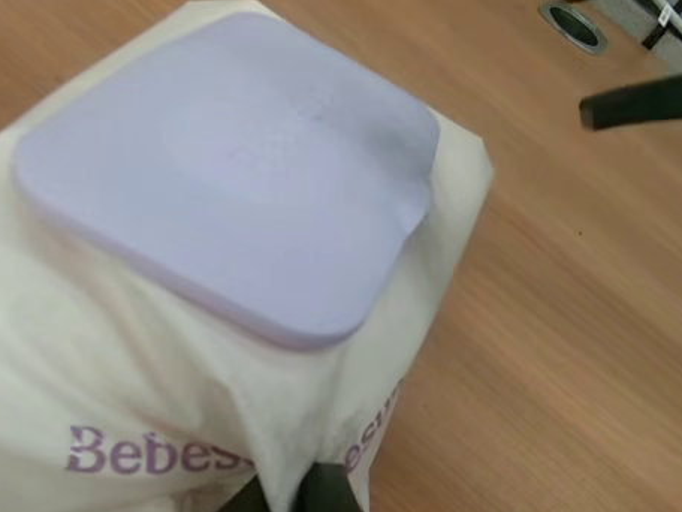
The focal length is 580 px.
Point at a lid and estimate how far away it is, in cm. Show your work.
Pixel: (231, 171)
Endpoints: (102, 83), (398, 252)
Size in pixels = √((398 − 102)² + (252 − 83)²) = 341 px
Actual size ≈ 7.5 cm
Depth = focal length × actual size / size in pixels = 580 × 7.5 / 341 = 12.8 cm
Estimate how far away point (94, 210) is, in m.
0.107
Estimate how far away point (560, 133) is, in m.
0.380
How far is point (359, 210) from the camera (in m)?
0.139
